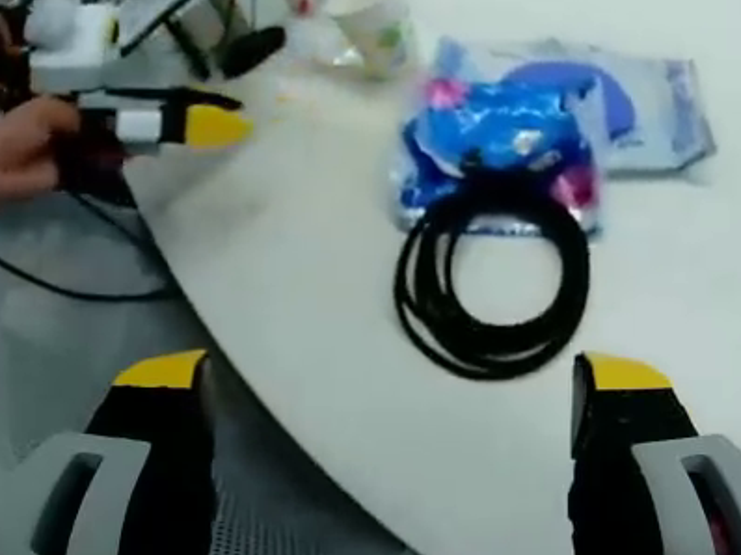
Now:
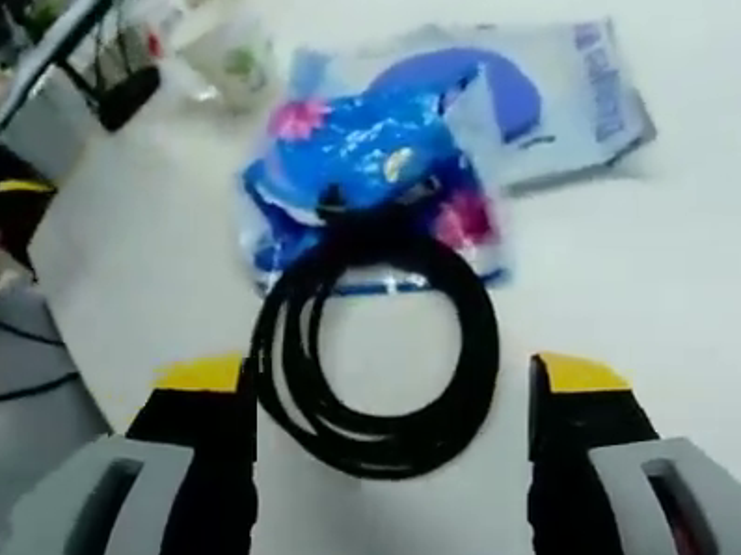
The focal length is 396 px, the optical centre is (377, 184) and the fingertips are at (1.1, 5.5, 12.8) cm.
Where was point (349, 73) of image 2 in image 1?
[484, 65]
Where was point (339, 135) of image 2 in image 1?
[481, 111]
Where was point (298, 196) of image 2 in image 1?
[445, 151]
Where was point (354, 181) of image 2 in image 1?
[492, 147]
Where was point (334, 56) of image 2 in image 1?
[470, 49]
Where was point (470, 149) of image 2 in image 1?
[588, 137]
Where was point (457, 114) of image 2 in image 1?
[582, 113]
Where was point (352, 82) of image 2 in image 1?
[487, 72]
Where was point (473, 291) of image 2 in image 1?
[576, 242]
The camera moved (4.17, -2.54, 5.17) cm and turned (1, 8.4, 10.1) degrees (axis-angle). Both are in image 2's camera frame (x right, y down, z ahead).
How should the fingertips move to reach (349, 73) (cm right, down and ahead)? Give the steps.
In image 1: (484, 65)
Lens distortion: too large to triangulate
Estimated depth ≈ 25.1 cm
Right of the camera ≈ -1.9 cm
Down from the camera ≈ -7.2 cm
From the fingertips = (right, down, depth) - fingertips = (-1.9, -7.2, 25.1) - (1.1, 5.5, 12.8) = (-3.0, -12.7, 12.3) cm
Between the fingers? no
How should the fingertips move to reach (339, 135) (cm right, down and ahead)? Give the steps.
In image 1: (481, 111)
Lens distortion: small
Without the rotation = (481, 111) rotated by (-1, -8.4, -10.1) degrees = (408, 108)
Disparity in x = 408 - 339 = 69 px
Pixels from centre = 408 - 377 = 31 px
Depth = (focal length · move right - pixels from centre · move ahead) / disparity = (396 · 4.17 - 31 · 5.17) / 69 = (1651.32 - 160.27) / 69 = 1491.05 / 69 = 21.6 cm
Right of the camera = (x - centre x) · depth / focal length = (339 - 377) · 21.6 / 396 = -2.1 cm
Down from the camera = (y - centre y) · depth / focal length = (135 - 184) · 21.6 / 396 = -2.7 cm
From the fingertips = (right, down, depth) - fingertips = (-2.1, -2.7, 21.6) - (1.1, 5.5, 12.8) = (-3.2, -8.2, 8.8) cm
Between the fingers? no
